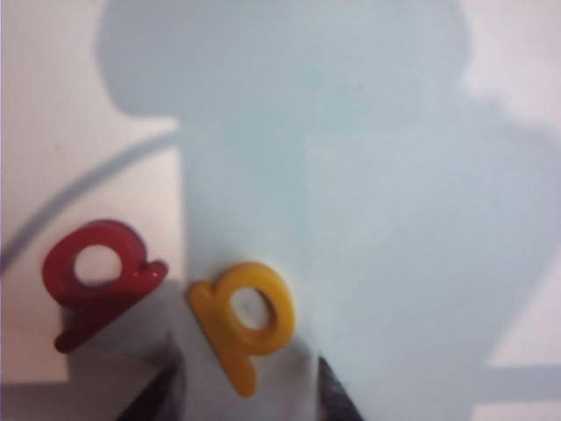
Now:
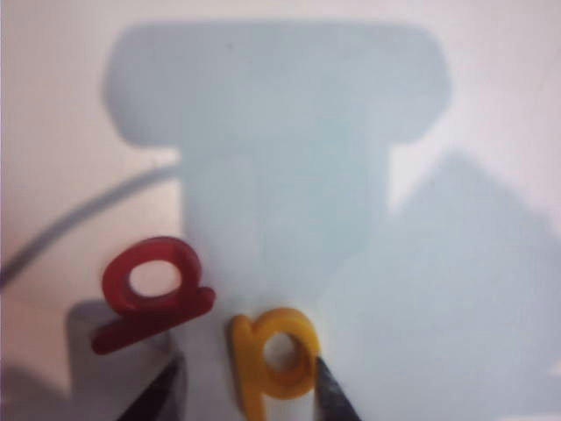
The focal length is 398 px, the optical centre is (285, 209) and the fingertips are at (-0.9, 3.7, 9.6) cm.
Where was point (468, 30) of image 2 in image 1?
out of view
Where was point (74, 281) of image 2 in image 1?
[26, 283]
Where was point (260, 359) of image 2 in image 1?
[228, 319]
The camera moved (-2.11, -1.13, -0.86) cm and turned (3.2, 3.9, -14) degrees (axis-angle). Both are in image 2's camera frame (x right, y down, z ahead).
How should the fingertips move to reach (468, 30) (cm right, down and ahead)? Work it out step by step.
In image 1: out of view, so can't triangulate
Depth by eye ≈ 9.7 cm
Right of the camera = (x − centre x) × depth / focal length = (468 − 285) × 9.7 / 398 = 4.5 cm
Down from the camera = (y − centre y) × depth / focal length = (30 − 209) × 9.7 / 398 = -4.4 cm
Offset = (right, down, depth) − fingertips = (4.5, -4.4, 9.7) − (-0.9, 3.7, 9.6) = (5.4, -8.1, 0.1) cm
Is that point where the fingertips would close? no
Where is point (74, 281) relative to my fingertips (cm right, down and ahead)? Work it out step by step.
In image 1: (26, 283)
Lens distortion: small
Corrected for the turn = (26, 283) rotated by (-3.2, -3.9, 14) degrees = (-30, 238)
Shift in x = -30 − 74 = -104 px
Pixels from centre = -30 − 285 = -315 px
Depth = (focal length × move right − pixels from centre × move ahead) / shift = (398 × (-2.11) − (-315) × (-0.86)) / (-104) = (-839.78 − 270.9) / (-104) = -1110.68 / (-104) = 10.7 cm
Right of the camera = (x − centre x) × depth / focal length = (74 − 285) × 10.7 / 398 = -5.7 cm
Down from the camera = (y − centre y) × depth / focal length = (281 − 209) × 10.7 / 398 = 1.9 cm
Offset = (right, down, depth) − fingertips = (-5.7, 1.9, 10.7) − (-0.9, 3.7, 9.6) = (-4.8, -1.8, 1.1) cm
Is that point where the fingertips would close? no
